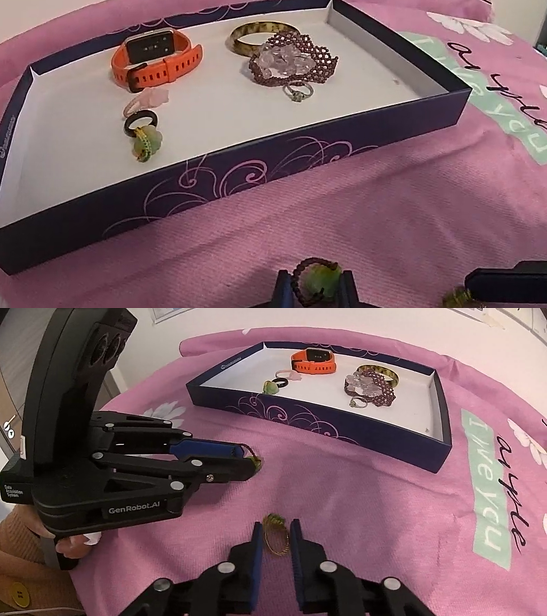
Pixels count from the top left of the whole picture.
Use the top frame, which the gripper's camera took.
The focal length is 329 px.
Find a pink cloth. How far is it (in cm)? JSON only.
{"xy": [362, 217], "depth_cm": 15.5}
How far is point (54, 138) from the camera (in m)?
0.165
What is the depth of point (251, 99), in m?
0.204
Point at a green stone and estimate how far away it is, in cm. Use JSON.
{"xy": [316, 282], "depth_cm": 12.1}
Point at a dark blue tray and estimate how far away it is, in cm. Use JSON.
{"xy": [224, 181], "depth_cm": 14.4}
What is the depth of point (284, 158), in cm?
15.2
